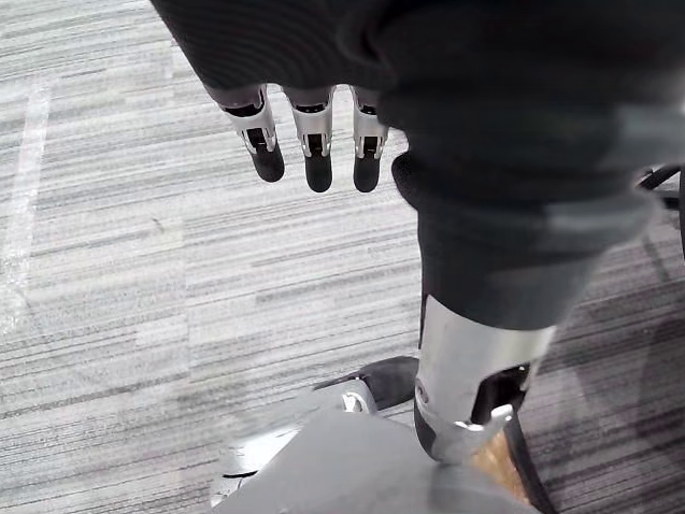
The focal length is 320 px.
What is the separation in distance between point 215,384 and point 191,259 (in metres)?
0.217

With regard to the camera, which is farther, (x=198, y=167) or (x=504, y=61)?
(x=198, y=167)

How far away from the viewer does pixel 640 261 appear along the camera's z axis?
22.18 inches

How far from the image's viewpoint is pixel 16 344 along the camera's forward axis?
1.711 feet

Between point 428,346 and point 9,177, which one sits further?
point 9,177

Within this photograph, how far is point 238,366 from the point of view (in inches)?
19.90

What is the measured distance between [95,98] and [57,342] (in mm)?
536

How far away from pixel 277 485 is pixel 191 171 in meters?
0.614

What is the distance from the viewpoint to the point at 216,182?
641 millimetres

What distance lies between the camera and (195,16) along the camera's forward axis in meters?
0.071

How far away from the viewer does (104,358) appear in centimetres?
51.2

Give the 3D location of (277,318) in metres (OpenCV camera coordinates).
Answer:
(-0.105, 0.102, 0.534)

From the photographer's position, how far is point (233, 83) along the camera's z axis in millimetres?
92

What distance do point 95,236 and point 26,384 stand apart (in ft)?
0.835

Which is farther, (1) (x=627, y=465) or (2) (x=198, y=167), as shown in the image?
(2) (x=198, y=167)

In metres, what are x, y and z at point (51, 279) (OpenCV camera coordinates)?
(-0.494, 0.038, 0.565)

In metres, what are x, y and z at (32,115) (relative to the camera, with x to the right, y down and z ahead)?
(-0.669, -0.305, 0.724)

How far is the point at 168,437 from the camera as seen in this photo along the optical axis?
47.0cm

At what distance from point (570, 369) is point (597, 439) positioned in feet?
0.325

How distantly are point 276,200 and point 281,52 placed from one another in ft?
1.847

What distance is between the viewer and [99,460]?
1.508 ft

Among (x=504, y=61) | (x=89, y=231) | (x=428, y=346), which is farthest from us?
(x=89, y=231)

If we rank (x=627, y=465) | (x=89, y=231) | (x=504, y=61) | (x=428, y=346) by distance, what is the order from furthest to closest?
(x=89, y=231) > (x=627, y=465) > (x=428, y=346) > (x=504, y=61)
